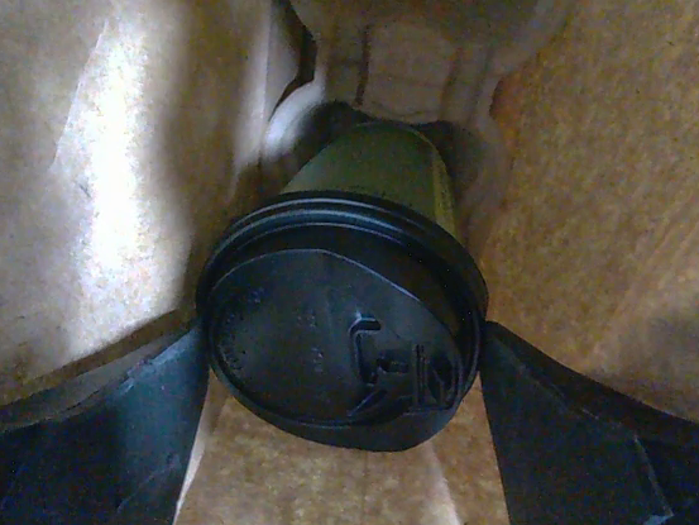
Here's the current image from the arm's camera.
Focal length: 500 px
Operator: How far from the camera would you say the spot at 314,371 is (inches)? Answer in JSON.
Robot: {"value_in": 4.8}
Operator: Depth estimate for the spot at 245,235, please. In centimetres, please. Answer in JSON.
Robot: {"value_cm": 12.7}
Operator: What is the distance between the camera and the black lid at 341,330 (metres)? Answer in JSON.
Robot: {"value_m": 0.119}
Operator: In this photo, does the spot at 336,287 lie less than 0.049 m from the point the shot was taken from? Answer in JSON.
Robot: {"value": false}
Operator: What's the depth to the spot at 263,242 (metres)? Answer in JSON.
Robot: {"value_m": 0.124}
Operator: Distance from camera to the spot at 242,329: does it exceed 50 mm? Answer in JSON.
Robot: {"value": true}
